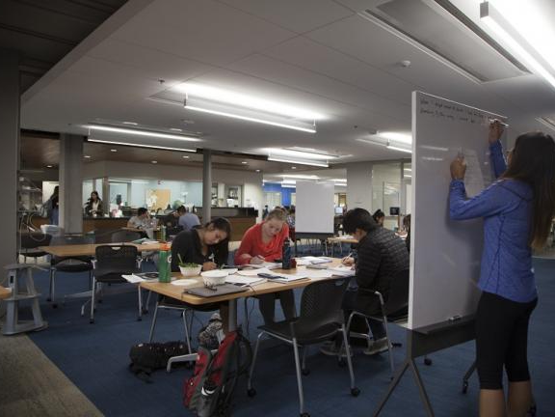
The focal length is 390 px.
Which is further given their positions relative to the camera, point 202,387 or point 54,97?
point 54,97

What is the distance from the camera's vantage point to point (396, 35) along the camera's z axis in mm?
3377

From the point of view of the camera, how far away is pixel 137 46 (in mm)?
3738

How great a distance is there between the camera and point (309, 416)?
2409mm

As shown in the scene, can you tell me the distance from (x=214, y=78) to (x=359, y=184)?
8.89 metres

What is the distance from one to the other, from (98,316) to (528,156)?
455 centimetres

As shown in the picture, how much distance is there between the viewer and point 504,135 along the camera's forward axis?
94.9 inches

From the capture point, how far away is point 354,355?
11.3 feet

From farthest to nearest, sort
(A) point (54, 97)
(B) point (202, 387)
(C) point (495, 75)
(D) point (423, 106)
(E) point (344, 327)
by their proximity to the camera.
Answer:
(A) point (54, 97) → (C) point (495, 75) → (E) point (344, 327) → (B) point (202, 387) → (D) point (423, 106)

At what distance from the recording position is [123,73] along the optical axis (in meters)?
4.54

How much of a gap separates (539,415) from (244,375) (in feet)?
6.50

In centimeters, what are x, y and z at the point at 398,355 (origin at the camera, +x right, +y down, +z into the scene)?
(107, 130, 345)

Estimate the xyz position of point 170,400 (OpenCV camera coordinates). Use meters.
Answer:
(-0.71, 1.27, 2.63)

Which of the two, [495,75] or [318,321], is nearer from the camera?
[318,321]

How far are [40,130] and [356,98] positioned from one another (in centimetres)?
689

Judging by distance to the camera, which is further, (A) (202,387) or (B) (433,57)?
(B) (433,57)

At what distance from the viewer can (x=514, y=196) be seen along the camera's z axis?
169 centimetres

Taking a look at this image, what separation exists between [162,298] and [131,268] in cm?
155

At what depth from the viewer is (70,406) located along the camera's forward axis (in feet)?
8.31

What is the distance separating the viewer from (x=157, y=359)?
309 centimetres

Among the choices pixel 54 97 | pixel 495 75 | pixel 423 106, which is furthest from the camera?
pixel 54 97

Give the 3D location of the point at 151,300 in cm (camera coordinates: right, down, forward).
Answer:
(-168, 123, 528)

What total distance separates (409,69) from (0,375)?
15.1 feet
